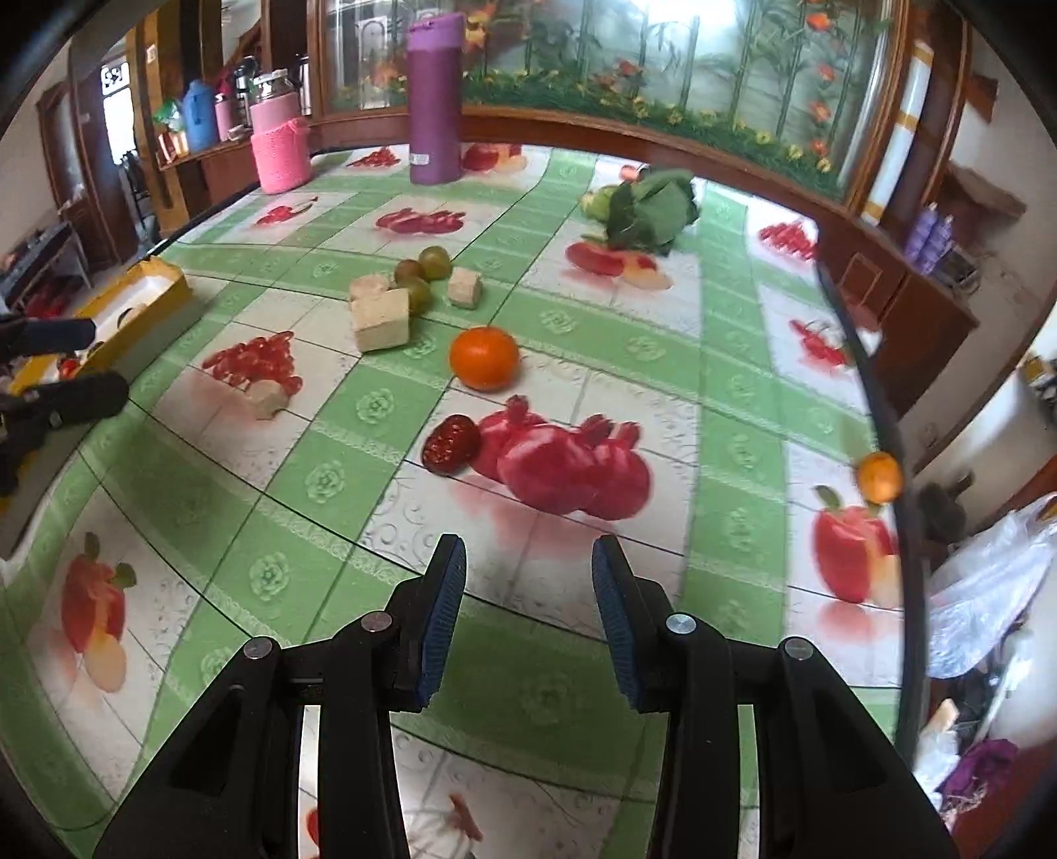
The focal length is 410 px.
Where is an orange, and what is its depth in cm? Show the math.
Location: (482, 356)
Endpoints: (449, 359), (518, 359)
Apparent size = 518 − 449 = 69 px
Physical size ≈ 3.5 cm
Depth = focal length × physical size ÷ apparent size = 410 × 3.5 ÷ 69 = 20.8 cm
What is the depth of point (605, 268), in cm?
29.8
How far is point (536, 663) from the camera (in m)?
0.14
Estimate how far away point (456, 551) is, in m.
0.11
